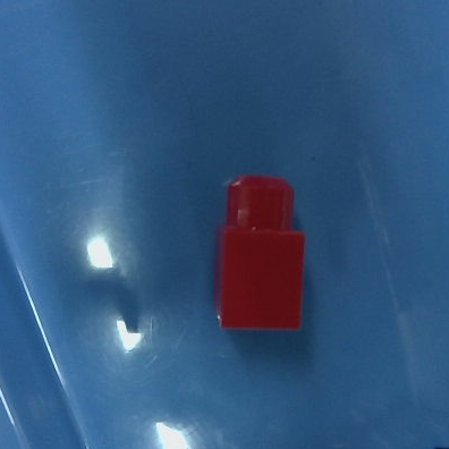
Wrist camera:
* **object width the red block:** 1.2 in
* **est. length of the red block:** 2.3 in
